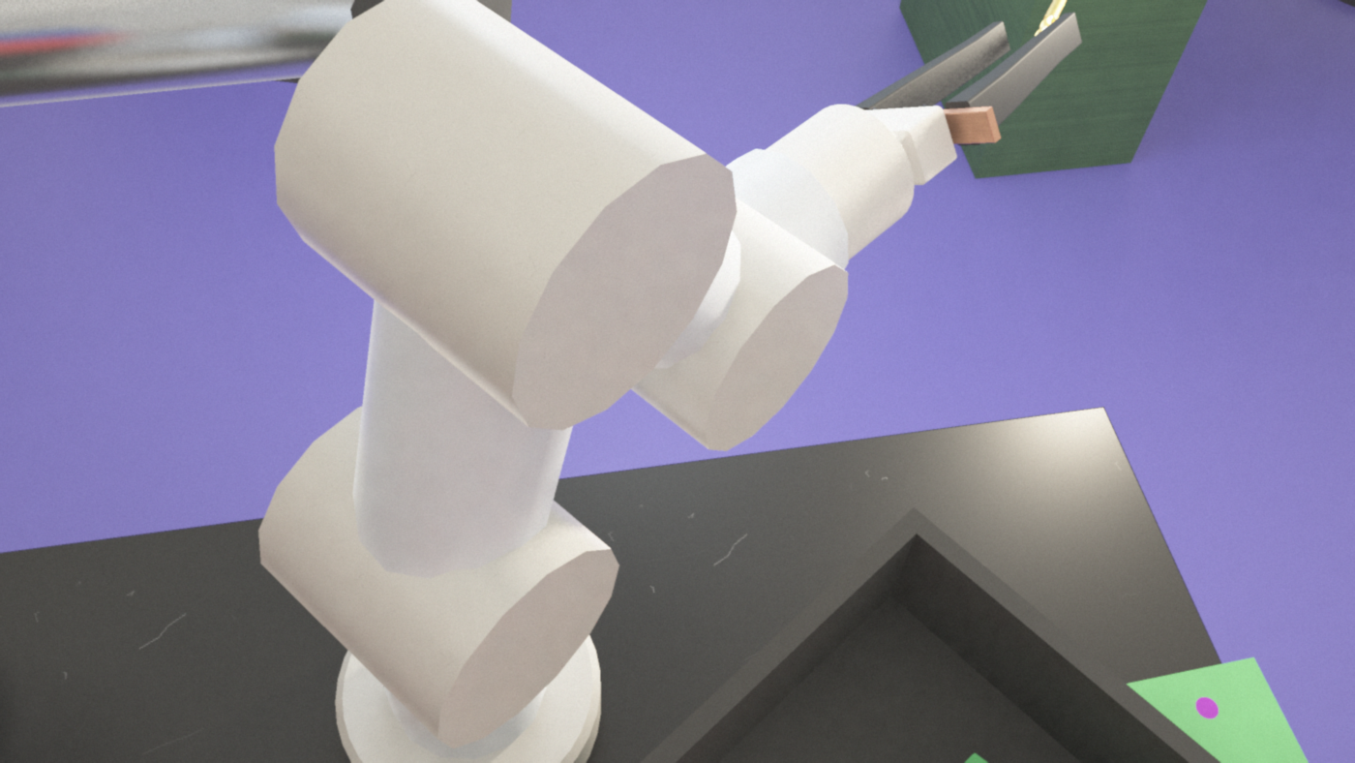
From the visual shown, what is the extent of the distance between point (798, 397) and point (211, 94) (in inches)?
38.50

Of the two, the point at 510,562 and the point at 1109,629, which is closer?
the point at 510,562

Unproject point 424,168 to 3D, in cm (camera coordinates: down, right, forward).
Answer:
(-6.1, -7.2, 35.6)

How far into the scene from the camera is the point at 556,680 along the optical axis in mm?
625

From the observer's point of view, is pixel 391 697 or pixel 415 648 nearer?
pixel 415 648

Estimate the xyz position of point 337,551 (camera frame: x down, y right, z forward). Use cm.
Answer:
(6.5, -13.1, 47.9)

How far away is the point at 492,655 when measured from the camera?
1.537 feet

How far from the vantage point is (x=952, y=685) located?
26.26 inches

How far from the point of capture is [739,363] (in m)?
0.518

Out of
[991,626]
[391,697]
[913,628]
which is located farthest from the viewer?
[913,628]

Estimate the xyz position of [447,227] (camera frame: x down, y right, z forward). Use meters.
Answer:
(-0.044, -0.065, 0.353)

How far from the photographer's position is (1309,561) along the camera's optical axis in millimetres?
1452

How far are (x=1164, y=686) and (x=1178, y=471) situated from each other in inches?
35.85

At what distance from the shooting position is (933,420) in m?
1.543

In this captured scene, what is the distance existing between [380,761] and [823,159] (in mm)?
355

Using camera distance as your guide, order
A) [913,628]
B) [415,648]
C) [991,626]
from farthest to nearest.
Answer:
1. [913,628]
2. [991,626]
3. [415,648]

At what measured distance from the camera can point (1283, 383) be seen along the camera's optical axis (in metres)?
1.602

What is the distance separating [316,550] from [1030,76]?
1.419ft

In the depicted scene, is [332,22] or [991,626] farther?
[991,626]

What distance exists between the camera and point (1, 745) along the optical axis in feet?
2.064

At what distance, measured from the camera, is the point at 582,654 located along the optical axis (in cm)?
63.4

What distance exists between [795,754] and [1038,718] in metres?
0.130

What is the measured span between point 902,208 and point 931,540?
0.169 meters
